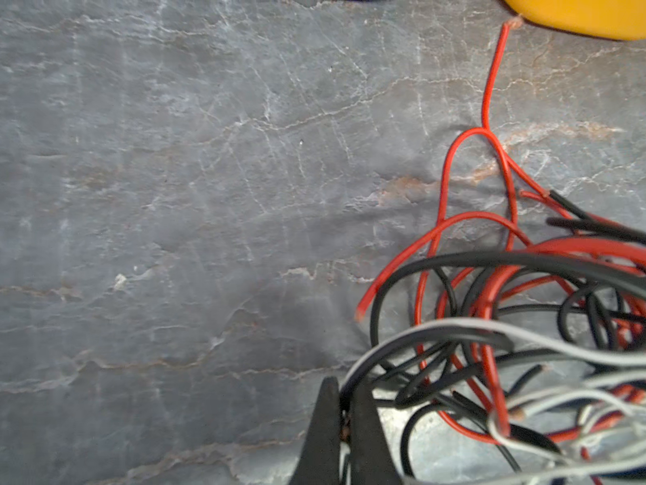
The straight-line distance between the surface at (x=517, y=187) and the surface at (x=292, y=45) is 14.0 cm.
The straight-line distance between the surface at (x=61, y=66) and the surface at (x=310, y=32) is 10.7 cm.
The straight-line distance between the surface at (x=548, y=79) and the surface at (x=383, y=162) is 12.4 cm.
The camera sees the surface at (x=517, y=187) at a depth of 14.8 cm.
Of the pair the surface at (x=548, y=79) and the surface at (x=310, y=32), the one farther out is the surface at (x=548, y=79).
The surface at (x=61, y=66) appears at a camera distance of 11.8 cm.
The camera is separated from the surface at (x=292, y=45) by 13.4 cm.
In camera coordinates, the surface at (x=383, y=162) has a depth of 13.6 cm.
